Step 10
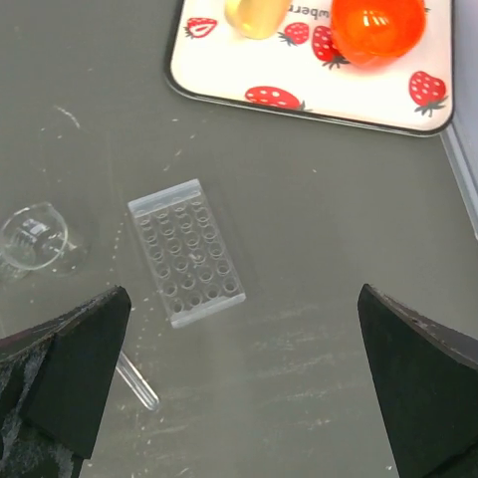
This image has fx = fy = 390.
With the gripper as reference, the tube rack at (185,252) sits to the left.
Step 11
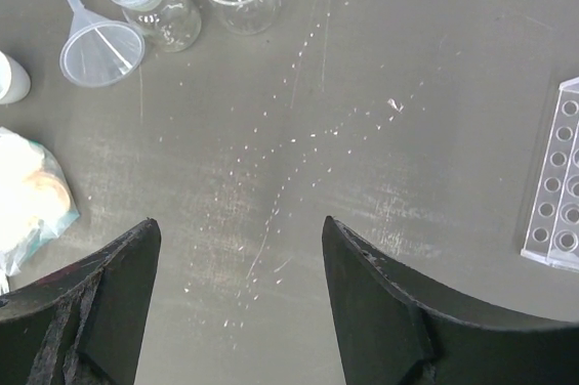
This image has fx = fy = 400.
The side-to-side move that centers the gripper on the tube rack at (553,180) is 230 mm right.
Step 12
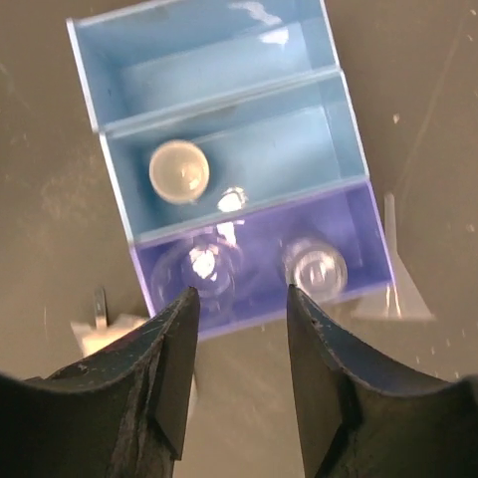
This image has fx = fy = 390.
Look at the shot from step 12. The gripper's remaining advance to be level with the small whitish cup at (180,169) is 154 mm.
